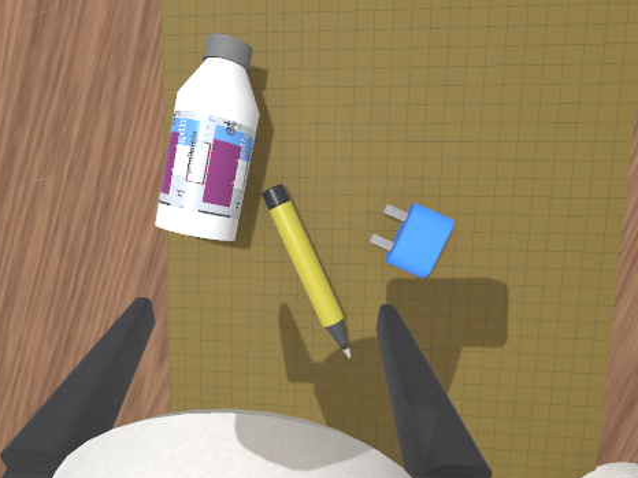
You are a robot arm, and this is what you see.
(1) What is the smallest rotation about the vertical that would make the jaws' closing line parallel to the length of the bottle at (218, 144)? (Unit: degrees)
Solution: 79 deg
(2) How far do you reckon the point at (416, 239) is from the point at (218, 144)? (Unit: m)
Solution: 0.141 metres
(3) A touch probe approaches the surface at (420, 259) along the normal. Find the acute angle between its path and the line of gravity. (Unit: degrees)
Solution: 2 deg
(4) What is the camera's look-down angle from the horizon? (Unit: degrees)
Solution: 87 deg
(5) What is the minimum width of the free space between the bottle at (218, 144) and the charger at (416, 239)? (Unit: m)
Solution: 0.091 metres
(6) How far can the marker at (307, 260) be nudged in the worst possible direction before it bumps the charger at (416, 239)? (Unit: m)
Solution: 0.038 metres
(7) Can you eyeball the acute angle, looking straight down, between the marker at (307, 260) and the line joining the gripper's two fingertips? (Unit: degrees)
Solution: 64 deg
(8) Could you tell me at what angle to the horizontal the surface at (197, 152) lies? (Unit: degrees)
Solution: 1 deg
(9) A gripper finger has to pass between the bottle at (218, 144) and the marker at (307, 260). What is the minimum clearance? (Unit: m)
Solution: 0.013 metres
